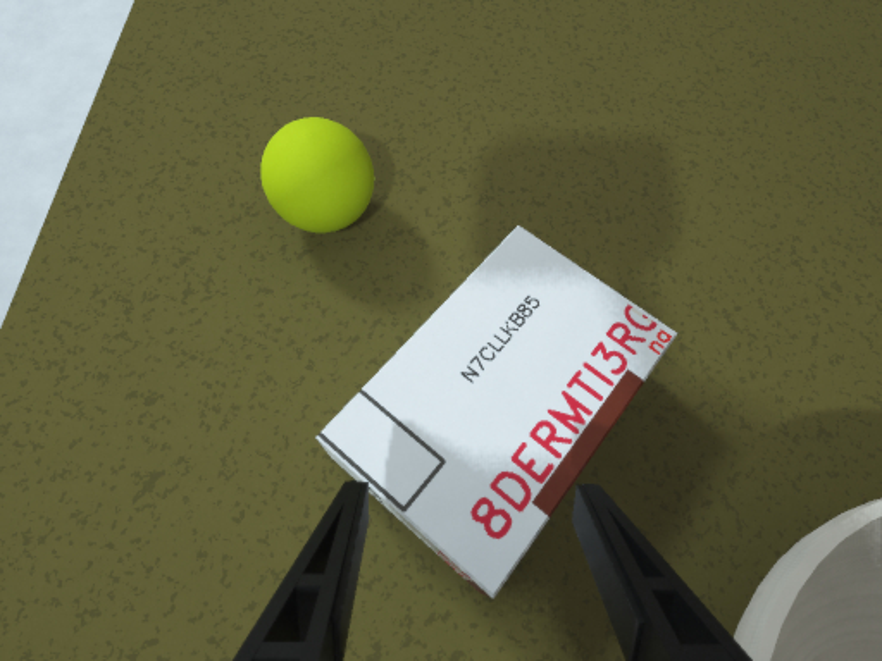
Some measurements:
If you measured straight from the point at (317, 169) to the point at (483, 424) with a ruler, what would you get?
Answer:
104 millimeters
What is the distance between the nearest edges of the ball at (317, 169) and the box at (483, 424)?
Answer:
54 millimeters
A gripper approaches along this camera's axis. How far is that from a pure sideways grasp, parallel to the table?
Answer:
65°
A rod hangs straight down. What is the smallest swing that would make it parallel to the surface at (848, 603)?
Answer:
53°
